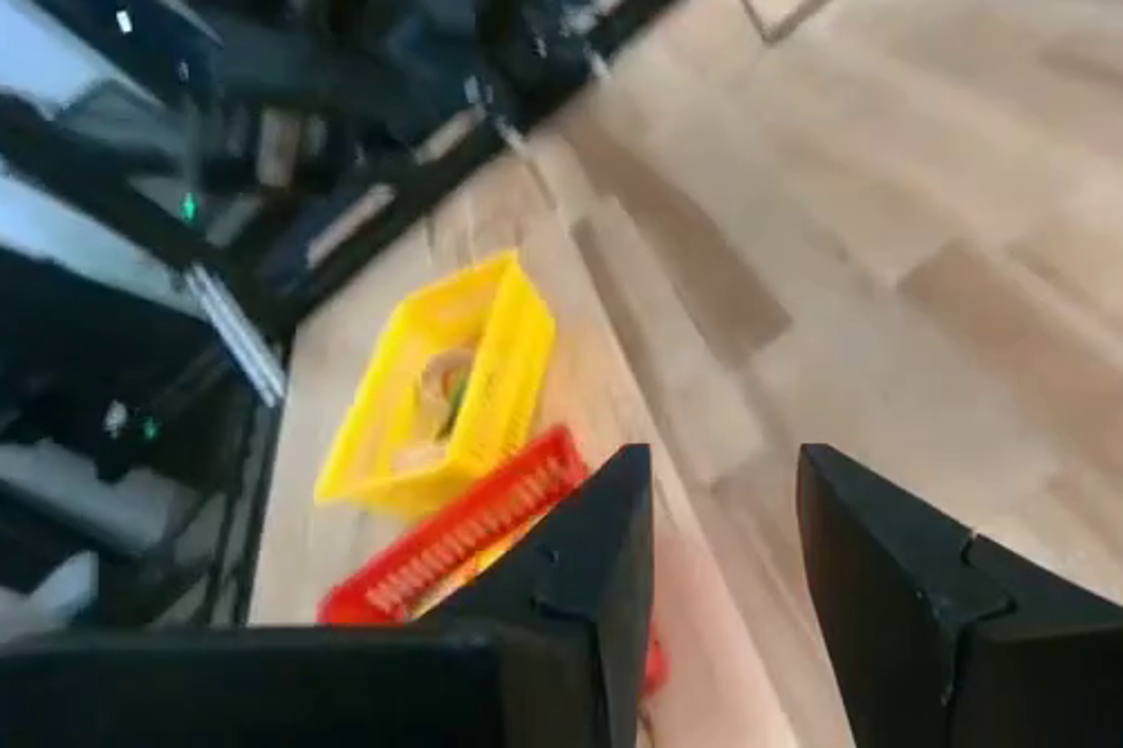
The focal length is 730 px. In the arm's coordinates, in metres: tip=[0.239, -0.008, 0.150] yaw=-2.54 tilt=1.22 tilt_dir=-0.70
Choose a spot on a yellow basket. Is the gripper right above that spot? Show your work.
Yellow basket: at (442, 379)
Spot straight below the gripper: (1044, 744)
Offset right in the image ≈ -0.288 m
Offset up in the image ≈ 0.259 m
Image right, in the arm's axes = (cos(yaw), sin(yaw)) = (cos(-2.54), sin(-2.54)) = (-0.824, -0.566)
Image up, in the arm's axes = (-sin(yaw), cos(yaw)) = (0.566, -0.824)
Move = offset right × image right + offset up × image up = -0.288 × (-0.824, -0.566) + 0.259 × (0.566, -0.824) = (0.384, -0.050) m
Goal = tip + move = (0.239, -0.008) + (0.384, -0.050) = (0.623, -0.058) m
Distance to move = √(0.384² + (-0.050)²) = 0.387 m
Lined up (within 0.02 m)? 0.387 ≥ 0.02, so no
